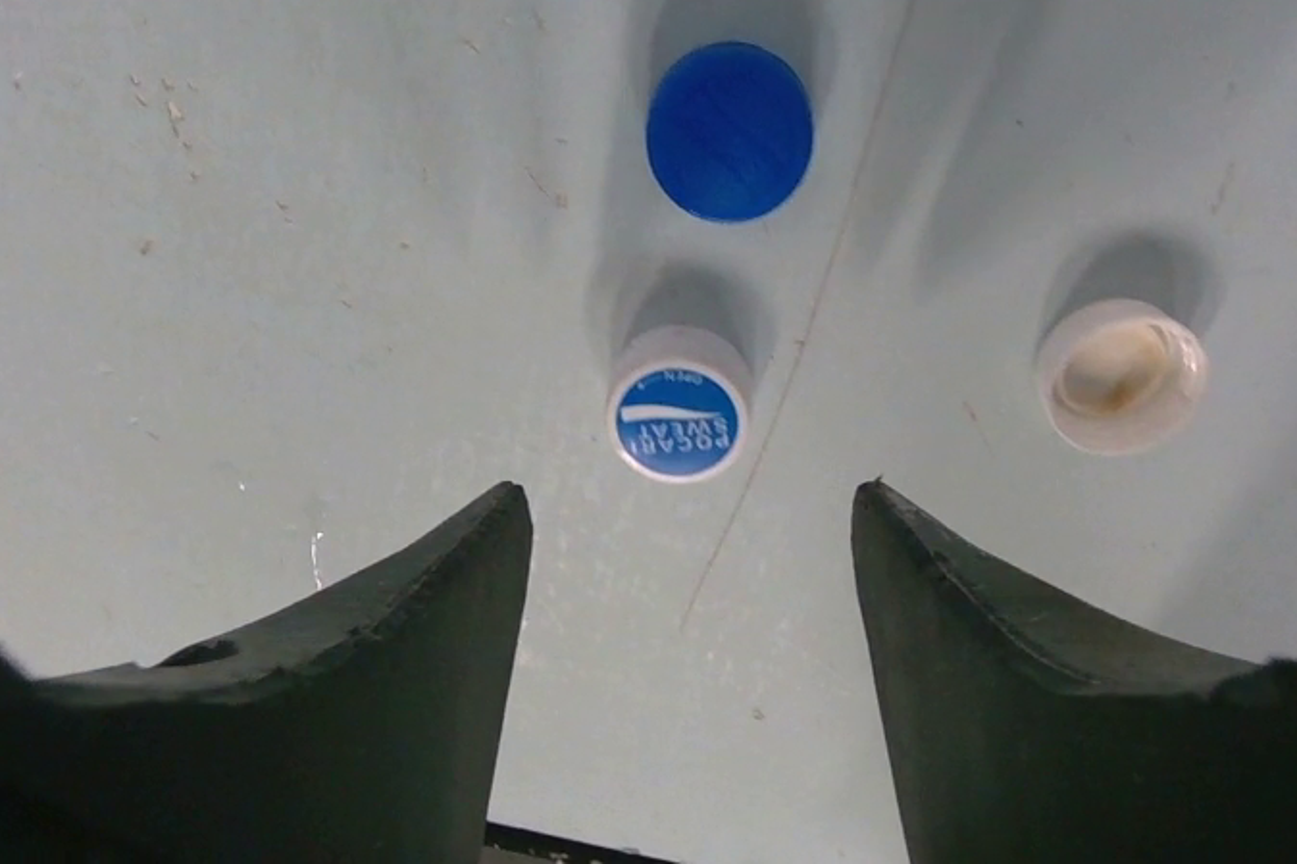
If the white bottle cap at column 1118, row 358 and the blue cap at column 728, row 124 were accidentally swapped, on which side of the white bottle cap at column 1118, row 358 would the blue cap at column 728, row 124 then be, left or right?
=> right
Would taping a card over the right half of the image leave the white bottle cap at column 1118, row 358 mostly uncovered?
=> no
